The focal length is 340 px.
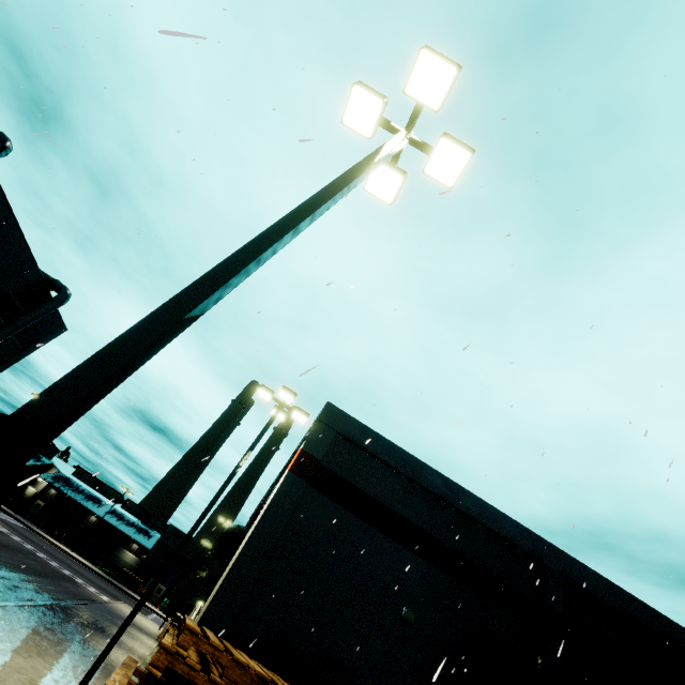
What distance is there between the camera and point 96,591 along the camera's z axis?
104 ft

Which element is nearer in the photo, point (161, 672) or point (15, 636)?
point (161, 672)

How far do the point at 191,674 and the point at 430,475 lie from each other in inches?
500

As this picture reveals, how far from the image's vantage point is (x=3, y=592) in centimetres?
1462

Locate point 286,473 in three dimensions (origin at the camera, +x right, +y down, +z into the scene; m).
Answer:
(-2.10, 4.90, 12.81)

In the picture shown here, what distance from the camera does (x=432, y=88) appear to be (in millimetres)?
5535

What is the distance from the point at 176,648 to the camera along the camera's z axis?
3475 millimetres

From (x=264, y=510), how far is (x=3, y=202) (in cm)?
2863

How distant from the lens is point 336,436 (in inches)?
574

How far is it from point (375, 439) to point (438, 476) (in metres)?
3.16

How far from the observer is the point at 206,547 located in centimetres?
6153

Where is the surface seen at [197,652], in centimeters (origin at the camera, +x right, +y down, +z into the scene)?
(-185, 395, 437)

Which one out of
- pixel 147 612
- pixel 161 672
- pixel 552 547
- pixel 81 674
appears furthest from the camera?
pixel 147 612

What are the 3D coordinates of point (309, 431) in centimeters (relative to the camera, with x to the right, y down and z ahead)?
(-137, 376, 1441)

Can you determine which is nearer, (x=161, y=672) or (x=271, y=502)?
(x=161, y=672)

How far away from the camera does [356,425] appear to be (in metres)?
14.9

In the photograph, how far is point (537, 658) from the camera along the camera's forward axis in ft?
39.7

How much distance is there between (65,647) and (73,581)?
898 inches

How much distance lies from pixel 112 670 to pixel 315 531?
944 centimetres

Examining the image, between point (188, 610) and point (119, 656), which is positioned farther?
point (188, 610)

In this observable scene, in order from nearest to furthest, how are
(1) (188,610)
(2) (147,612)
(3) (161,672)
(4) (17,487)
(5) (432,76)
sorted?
(3) (161,672) → (5) (432,76) → (4) (17,487) → (2) (147,612) → (1) (188,610)

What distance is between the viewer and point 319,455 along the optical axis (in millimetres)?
13633

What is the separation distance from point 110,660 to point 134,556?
63.6 metres
